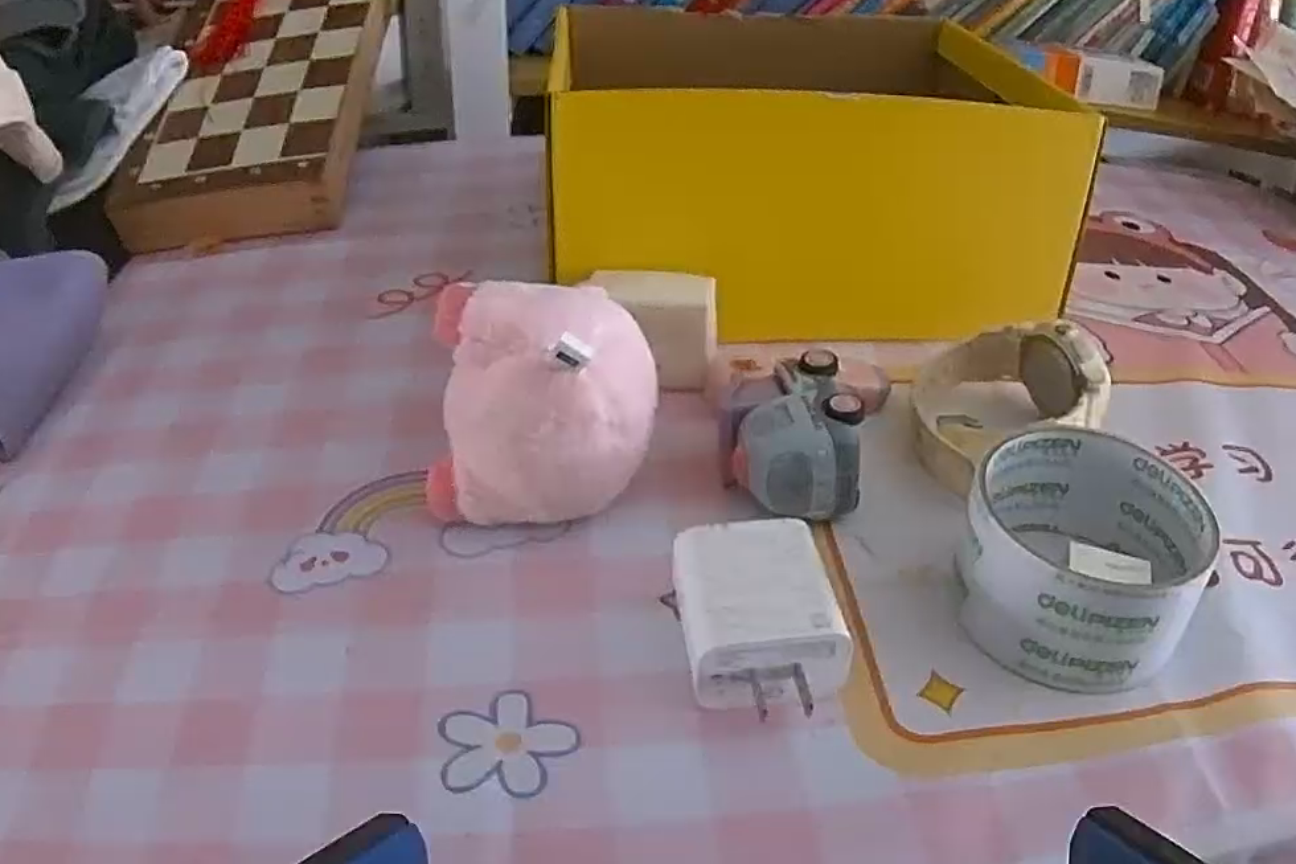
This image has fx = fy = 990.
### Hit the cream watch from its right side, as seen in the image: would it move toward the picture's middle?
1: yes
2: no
1: yes

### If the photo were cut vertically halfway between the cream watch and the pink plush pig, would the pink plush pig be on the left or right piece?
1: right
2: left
2: left

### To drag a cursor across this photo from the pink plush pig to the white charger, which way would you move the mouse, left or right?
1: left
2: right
2: right

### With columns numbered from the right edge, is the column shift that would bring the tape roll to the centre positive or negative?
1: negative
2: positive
2: positive

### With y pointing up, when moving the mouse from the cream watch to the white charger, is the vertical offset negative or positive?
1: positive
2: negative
2: negative

